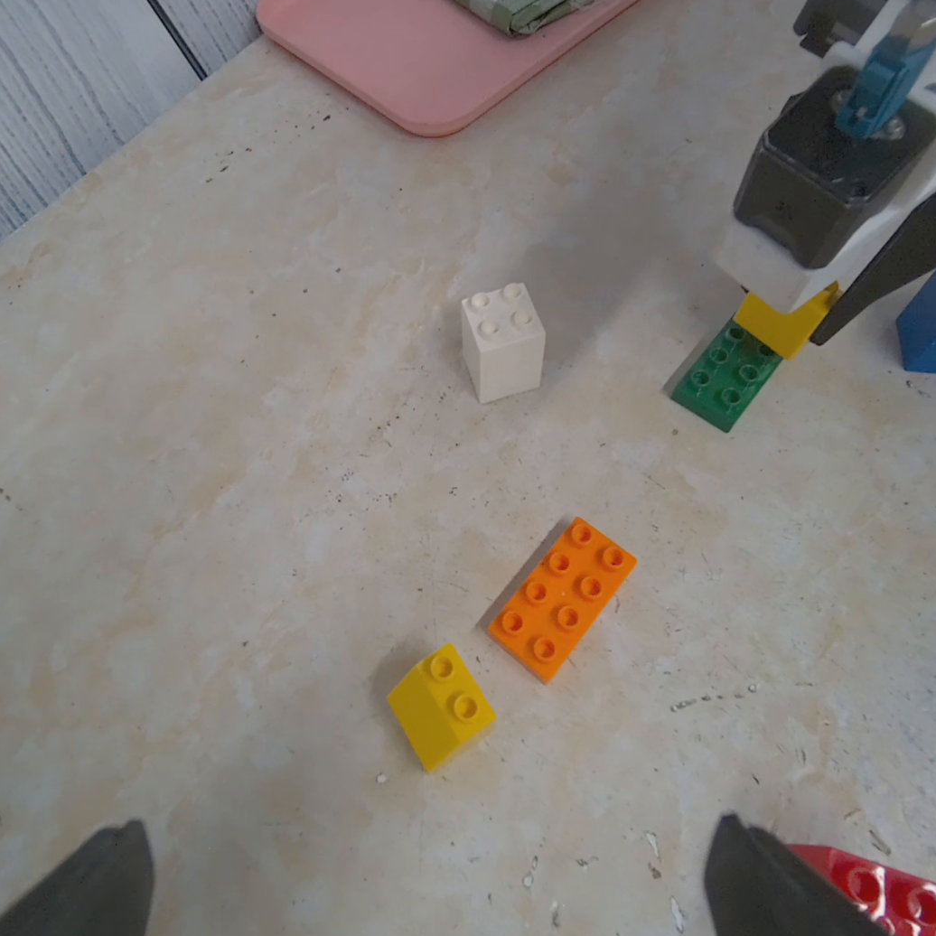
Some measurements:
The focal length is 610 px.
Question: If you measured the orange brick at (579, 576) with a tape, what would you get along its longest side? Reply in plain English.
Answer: In real life, the orange brick at (579, 576) is about 2.4 inches long.

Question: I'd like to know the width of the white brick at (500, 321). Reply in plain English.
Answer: Width-wise, the white brick at (500, 321) comes in at 1.4 inches.

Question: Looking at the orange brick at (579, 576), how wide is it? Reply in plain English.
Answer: For the orange brick at (579, 576), the width is 1.2 inches.

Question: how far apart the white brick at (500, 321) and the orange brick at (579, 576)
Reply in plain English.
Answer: From the white brick at (500, 321) to the orange brick at (579, 576) it is 4.4 inches.

